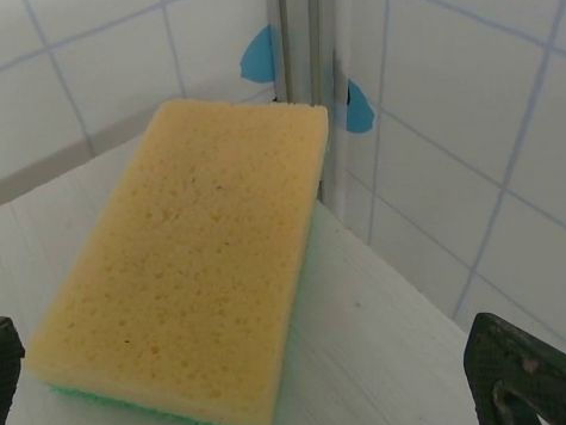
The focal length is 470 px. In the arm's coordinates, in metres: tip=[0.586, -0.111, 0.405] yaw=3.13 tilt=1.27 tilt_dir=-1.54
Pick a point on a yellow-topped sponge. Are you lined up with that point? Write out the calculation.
Yellow-topped sponge: at (187, 254)
Spot straight below the gripper: (257, 387)
Gap right in the image ≈ -0.020 m
Gap up in the image ≈ 0.040 m
Image right, in the arm's axes = (cos(yaw), sin(yaw)) = (cos(3.13), sin(3.13)) = (-1.000, 0.012)
Image up, in the arm's axes = (-sin(yaw), cos(yaw)) = (-0.012, -1.000)
Move = gap right × image right + gap up × image up = -0.020 × (-1.000, 0.012) + 0.040 × (-0.012, -1.000) = (0.020, -0.040) m
New position = tip + move = (0.586, -0.111) + (0.020, -0.040) = (0.606, -0.151) m
Distance to move = √(0.020² + (-0.040)²) = 0.045 m
Lined up (within 0.02 m)? 0.045 ≥ 0.02, so no
